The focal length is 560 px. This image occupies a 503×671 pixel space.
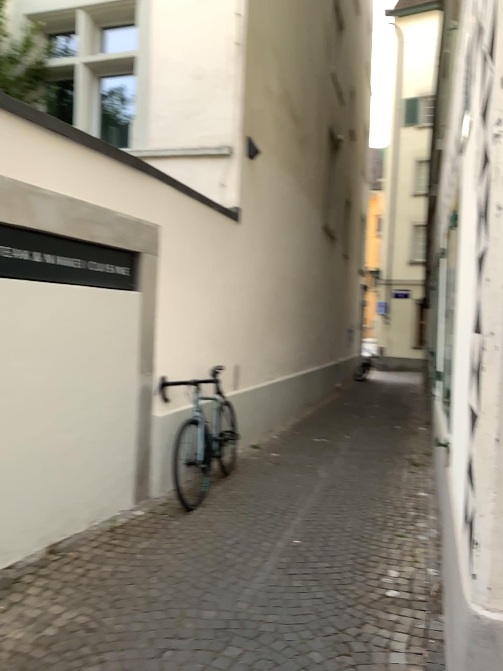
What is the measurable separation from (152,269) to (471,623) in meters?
3.25

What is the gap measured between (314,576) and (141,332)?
2107mm

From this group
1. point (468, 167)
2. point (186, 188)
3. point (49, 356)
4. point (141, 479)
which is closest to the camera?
point (468, 167)

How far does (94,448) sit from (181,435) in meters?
1.15

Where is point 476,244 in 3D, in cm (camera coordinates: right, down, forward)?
(76, -30, 191)

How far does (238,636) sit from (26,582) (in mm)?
1164

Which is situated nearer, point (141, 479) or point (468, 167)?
point (468, 167)

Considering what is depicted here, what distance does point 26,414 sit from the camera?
319cm

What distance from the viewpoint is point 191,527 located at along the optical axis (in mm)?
3863

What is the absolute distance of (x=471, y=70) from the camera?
203 centimetres

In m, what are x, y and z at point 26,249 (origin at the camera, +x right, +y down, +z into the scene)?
(-1.29, -0.48, 3.23)

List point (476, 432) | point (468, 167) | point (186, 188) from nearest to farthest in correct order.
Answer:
point (476, 432), point (468, 167), point (186, 188)

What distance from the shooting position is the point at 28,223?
3.17 metres

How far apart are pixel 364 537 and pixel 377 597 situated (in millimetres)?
850

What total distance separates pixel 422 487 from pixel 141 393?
2526 millimetres

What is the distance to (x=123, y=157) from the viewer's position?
3900 millimetres

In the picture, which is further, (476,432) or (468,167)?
(468,167)

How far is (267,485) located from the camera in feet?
16.2

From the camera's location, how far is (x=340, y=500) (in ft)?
15.0

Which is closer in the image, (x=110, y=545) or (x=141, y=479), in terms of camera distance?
(x=110, y=545)

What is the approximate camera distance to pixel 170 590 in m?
2.98

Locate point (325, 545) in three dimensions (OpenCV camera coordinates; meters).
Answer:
(0.47, 1.37, 3.66)

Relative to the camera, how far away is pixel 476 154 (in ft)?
6.25
